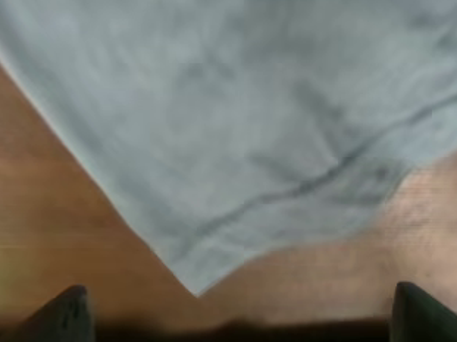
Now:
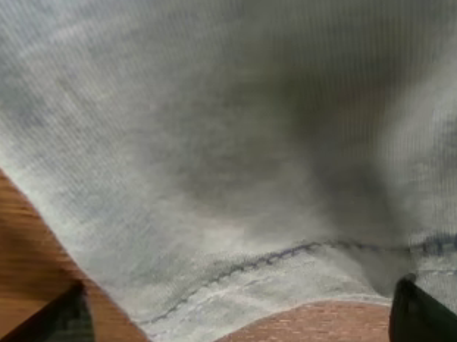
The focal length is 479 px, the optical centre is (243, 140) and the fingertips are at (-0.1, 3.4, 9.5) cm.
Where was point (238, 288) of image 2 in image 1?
[220, 238]
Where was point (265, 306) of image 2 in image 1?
[240, 250]
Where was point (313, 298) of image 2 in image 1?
[267, 243]
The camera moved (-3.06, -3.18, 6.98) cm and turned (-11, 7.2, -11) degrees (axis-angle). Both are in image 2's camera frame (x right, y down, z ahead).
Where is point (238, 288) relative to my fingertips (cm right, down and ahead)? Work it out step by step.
Match in image 1: (220, 238)
Lens distortion: small
With the camera's turn undone = (220, 238) rotated by (11, -7.2, 11) degrees = (151, 134)
Shift in y = 134 - 288 = -154 px
Pixels from centre = 134 - 140 = -6 px
Depth = (focal length * move down - pixels from centre * move ahead) / shift = (479 * (-3.18) - (-6) * 6.98) / (-154) = (-1523.22 - (-41.88)) / (-154) = -1481.34 / (-154) = 9.6 cm
Right of the camera = (x - centre x) * depth / focal length = (238 - 243) * 9.6 / 479 = -0.1 cm
Down from the camera = (y - centre y) * depth / focal length = (288 - 140) * 9.6 / 479 = 3.0 cm
From the fingertips = (right, down, depth) - fingertips = (-0.1, 3.0, 9.6) - (-0.1, 3.4, 9.5) = (0.0, -0.4, 0.1) cm
If I closed now, would that point be between the fingertips? yes
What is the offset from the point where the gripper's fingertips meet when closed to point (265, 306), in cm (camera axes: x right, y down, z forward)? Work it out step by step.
Match in image 1: (240, 250)
Lens distortion: small
With the camera's turn undone = (240, 250) rotated by (11, -7.2, 11) degrees = (168, 149)
Shift in y = 149 - 306 = -157 px
Pixels from centre = 149 - 140 = 9 px
Depth = (focal length * move down - pixels from centre * move ahead) / shift = (479 * (-3.18) - 9 * 6.98) / (-157) = (-1523.22 - 62.82) / (-157) = -1586.04 / (-157) = 10.1 cm
Right of the camera = (x - centre x) * depth / focal length = (265 - 243) * 10.1 / 479 = 0.5 cm
Down from the camera = (y - centre y) * depth / focal length = (306 - 140) * 10.1 / 479 = 3.5 cm
From the fingertips = (right, down, depth) - fingertips = (0.5, 3.5, 10.1) - (-0.1, 3.4, 9.5) = (0.6, 0.1, 0.6) cm
If I closed now, would that point be between the fingertips? yes
